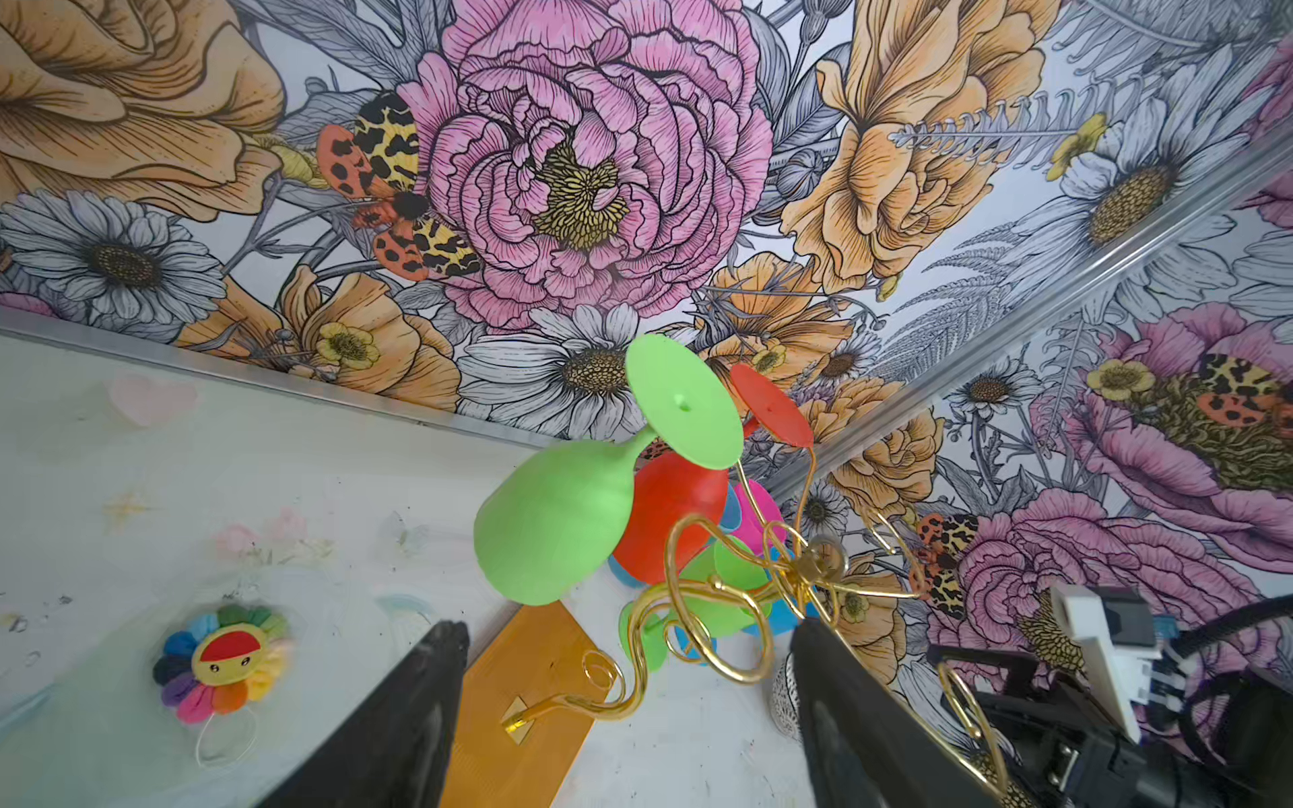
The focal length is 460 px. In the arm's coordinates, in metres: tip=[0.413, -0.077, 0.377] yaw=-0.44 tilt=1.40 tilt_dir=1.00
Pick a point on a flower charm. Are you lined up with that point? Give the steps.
Flower charm: pixel (217, 668)
Spot straight below the gripper: below the picture
Error right in the picture ≈ -0.079 m
Error up in the picture ≈ 0.089 m
Picture right, in the arm's axes = (cos(yaw), sin(yaw)) = (cos(-0.44), sin(-0.44)) = (0.905, -0.426)
Picture up, in the arm's axes = (-sin(yaw), cos(yaw)) = (0.426, 0.905)
Move = error right × picture right + error up × picture up = -0.079 × (0.905, -0.426) + 0.089 × (0.426, 0.905) = (-0.034, 0.114) m
Target = tip + move = (0.413, -0.077) + (-0.034, 0.114) = (0.379, 0.037) m
Distance to move = √((-0.034)² + 0.114²) = 0.119 m
Lined up (within 0.02 m)? 0.119 ≥ 0.02, so no
